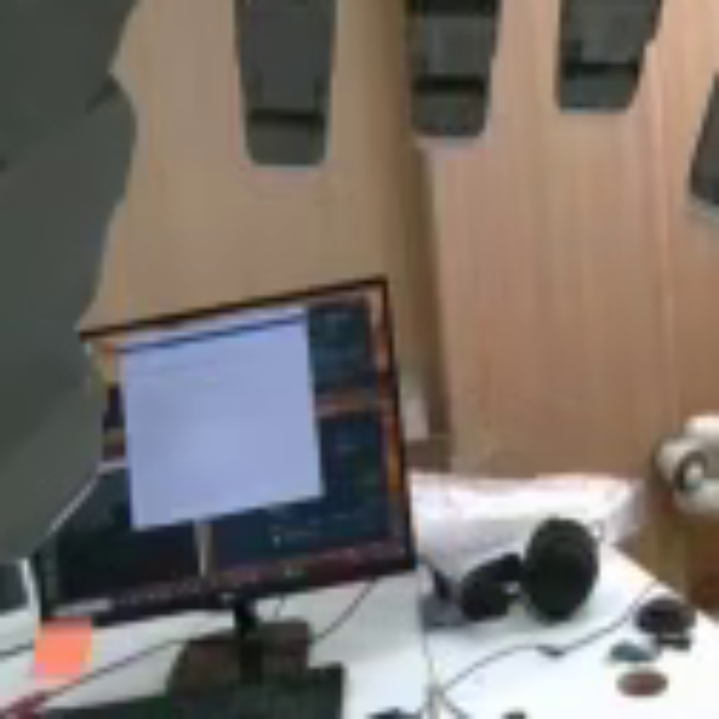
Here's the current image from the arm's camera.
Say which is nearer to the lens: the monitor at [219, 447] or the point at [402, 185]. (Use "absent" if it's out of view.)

When the monitor at [219, 447] and the point at [402, 185] are compared by distance to the camera, the closer is the monitor at [219, 447].

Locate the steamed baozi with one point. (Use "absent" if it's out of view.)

absent

